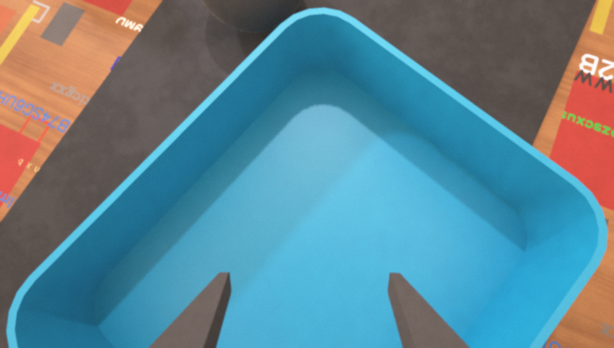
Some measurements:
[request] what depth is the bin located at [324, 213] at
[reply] roughly 7.8 inches
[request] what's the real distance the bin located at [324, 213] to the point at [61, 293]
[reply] roughly 5.3 inches
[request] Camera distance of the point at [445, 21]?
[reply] roughly 8.9 inches
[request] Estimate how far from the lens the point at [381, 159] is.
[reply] roughly 8.0 inches
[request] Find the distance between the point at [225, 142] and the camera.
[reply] roughly 7.9 inches
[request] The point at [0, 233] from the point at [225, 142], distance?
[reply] roughly 5.7 inches
